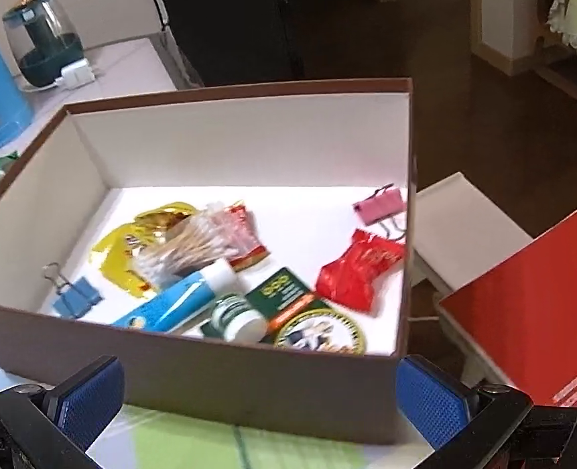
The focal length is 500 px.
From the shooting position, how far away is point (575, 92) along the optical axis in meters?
1.734

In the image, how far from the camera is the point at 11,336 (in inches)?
12.29

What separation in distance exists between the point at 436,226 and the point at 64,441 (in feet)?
3.245

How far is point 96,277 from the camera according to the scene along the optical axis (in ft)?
1.477

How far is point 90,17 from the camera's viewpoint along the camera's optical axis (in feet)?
3.971

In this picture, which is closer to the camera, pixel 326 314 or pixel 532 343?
pixel 326 314

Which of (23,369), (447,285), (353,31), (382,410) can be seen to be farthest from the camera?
(353,31)

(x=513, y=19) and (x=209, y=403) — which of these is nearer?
(x=209, y=403)

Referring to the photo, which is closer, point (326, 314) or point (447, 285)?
point (326, 314)

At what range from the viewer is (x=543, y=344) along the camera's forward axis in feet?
1.375

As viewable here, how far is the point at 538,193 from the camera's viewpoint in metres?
1.448

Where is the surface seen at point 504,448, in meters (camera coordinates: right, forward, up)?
(0.037, 0.074, -0.036)

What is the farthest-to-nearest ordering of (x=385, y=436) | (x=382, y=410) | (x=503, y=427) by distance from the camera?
1. (x=385, y=436)
2. (x=382, y=410)
3. (x=503, y=427)

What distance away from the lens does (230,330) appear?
35.3cm

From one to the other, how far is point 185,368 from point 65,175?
297 millimetres

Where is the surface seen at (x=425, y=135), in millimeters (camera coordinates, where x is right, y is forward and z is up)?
(494, 1725, 353)

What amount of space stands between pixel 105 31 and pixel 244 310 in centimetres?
118.9

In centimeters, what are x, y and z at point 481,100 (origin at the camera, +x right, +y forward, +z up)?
(76.7, 183.1, 52.7)

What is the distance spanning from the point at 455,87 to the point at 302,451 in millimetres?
1899

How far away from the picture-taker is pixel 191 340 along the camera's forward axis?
243 mm

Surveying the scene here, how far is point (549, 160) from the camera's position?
1539 millimetres

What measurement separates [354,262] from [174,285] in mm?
145

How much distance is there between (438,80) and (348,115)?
69.11 inches
